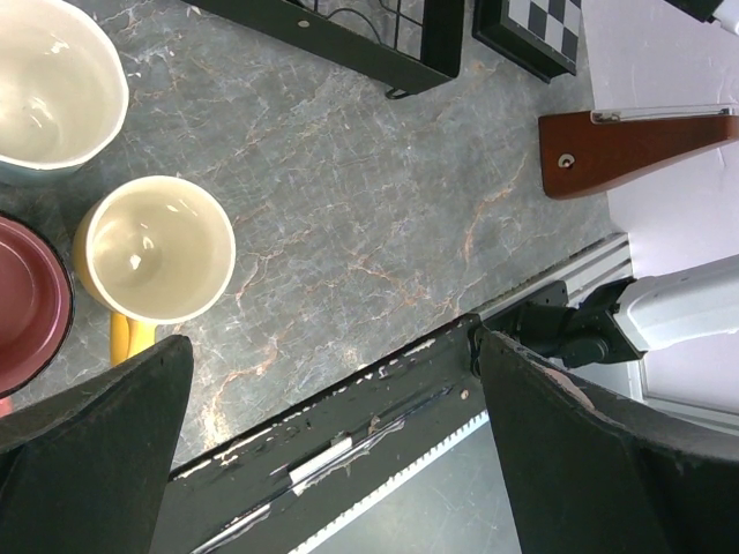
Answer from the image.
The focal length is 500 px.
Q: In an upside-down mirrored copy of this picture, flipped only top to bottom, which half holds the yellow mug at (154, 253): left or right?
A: left
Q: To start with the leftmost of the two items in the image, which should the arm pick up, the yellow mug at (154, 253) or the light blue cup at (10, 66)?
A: the light blue cup
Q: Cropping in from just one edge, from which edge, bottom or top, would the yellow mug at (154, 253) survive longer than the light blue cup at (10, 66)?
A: top
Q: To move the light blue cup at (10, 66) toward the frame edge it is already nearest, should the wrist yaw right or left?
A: right
